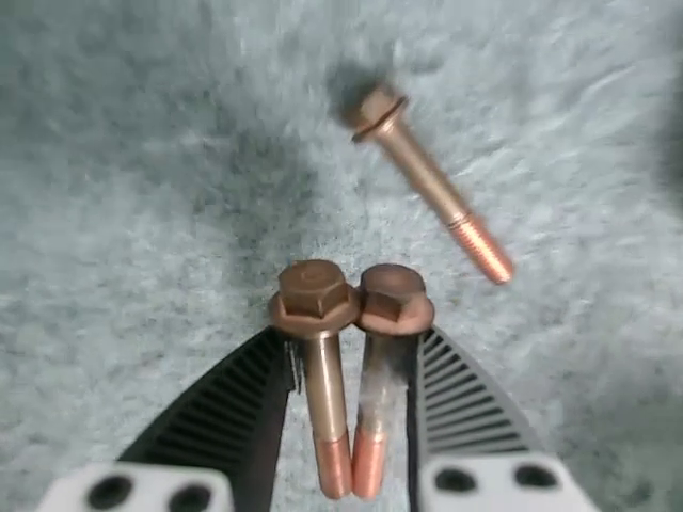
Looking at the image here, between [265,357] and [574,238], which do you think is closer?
[265,357]

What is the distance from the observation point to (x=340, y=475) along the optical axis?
0.13 metres

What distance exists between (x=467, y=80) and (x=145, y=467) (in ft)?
0.43

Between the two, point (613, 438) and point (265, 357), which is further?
point (613, 438)

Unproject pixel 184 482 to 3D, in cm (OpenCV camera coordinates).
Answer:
(-2.4, 3.5, 7.4)

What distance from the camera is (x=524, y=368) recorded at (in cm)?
17.3

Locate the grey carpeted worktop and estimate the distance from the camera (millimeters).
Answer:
(129, 160), 155 millimeters

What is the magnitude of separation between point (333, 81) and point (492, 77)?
4.8cm

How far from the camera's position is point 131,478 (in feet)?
0.24

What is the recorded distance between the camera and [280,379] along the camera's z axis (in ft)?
0.36

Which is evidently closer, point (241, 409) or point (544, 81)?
point (241, 409)

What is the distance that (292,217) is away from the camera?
15.9 cm

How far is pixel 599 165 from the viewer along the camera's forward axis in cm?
15.3

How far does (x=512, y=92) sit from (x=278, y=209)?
82 millimetres

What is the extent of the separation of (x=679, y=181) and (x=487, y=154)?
6.2cm

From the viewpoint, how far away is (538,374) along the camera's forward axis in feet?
0.57

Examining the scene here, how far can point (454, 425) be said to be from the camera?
0.290 feet

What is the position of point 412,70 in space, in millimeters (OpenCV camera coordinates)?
(22, -56, 147)
